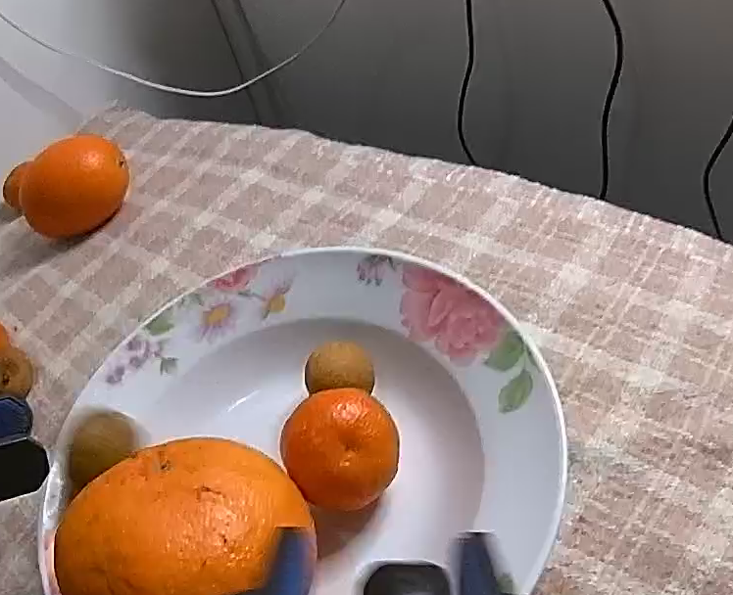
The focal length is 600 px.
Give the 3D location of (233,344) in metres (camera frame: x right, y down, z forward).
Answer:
(-0.052, 0.018, 0.234)

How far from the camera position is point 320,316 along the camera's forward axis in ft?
0.757

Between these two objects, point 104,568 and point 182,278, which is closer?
point 104,568

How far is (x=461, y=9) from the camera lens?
1.296 feet

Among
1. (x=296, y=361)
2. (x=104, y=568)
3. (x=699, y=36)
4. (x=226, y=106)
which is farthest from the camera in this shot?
(x=226, y=106)

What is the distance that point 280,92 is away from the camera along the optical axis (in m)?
0.604

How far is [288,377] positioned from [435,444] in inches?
2.63

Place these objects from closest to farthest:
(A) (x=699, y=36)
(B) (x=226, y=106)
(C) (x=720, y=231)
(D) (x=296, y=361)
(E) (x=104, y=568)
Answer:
(E) (x=104, y=568) < (D) (x=296, y=361) < (A) (x=699, y=36) < (C) (x=720, y=231) < (B) (x=226, y=106)

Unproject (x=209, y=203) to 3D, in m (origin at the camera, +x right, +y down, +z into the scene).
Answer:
(-0.091, -0.057, 0.342)

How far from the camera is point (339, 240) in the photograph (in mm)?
294

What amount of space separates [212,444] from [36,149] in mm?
444

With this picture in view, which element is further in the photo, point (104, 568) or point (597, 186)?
point (597, 186)

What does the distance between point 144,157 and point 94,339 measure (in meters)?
0.180

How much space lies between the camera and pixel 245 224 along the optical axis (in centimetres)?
32.3

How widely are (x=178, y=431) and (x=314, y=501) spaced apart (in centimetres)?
7.4

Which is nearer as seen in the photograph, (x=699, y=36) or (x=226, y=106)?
(x=699, y=36)

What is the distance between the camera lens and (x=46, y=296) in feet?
1.082

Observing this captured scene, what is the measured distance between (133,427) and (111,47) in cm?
44.6

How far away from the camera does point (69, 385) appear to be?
27.2 cm

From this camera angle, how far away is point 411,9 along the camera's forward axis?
42.3cm

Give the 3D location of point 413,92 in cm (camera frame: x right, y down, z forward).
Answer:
(3.8, -17.3, 48.4)

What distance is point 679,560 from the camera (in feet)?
0.505

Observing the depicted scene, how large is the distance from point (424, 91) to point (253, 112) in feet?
0.843
